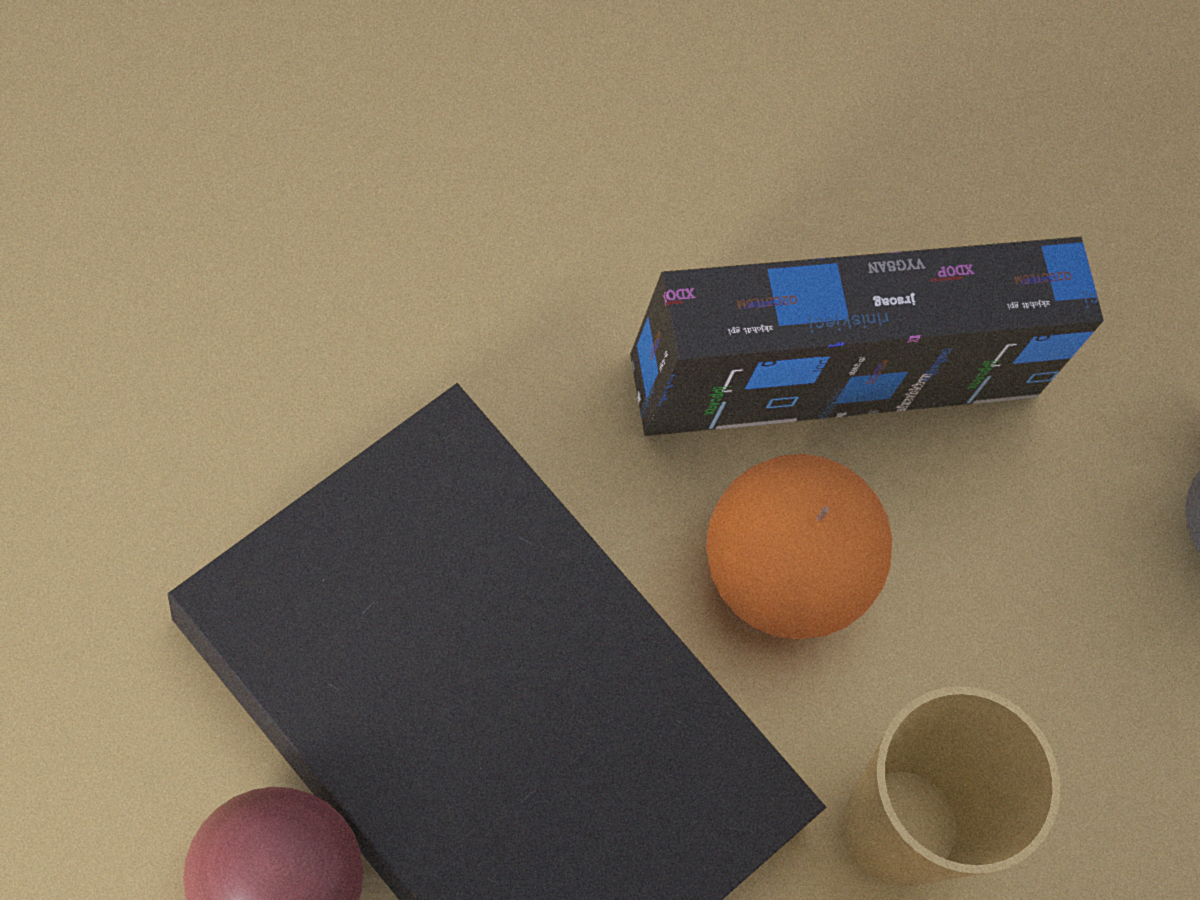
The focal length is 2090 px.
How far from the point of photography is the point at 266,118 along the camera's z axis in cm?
93.5

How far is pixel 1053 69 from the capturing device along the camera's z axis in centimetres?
100.5

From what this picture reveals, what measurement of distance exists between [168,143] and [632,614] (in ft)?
0.984

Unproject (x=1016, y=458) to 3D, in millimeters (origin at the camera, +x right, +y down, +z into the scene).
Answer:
(185, 4, 927)

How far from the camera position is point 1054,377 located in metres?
0.917

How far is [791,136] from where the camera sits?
0.971m

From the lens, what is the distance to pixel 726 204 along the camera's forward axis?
953 millimetres

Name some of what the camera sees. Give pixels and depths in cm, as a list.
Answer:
- cup (953, 790): 85.4 cm

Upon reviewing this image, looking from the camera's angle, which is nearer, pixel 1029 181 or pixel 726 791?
pixel 726 791

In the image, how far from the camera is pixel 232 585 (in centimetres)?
81.6

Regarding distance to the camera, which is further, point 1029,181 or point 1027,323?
point 1029,181

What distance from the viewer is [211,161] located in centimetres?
92.4

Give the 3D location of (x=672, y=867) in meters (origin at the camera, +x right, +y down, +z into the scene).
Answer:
(0.028, 0.160, 0.801)

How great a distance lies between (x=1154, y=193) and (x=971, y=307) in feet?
0.603

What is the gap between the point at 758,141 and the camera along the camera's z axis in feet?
3.173

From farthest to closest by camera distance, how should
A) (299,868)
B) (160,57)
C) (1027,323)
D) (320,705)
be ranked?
(160,57), (1027,323), (320,705), (299,868)

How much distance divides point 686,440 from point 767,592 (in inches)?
4.06

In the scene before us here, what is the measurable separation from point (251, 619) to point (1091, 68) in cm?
49.0
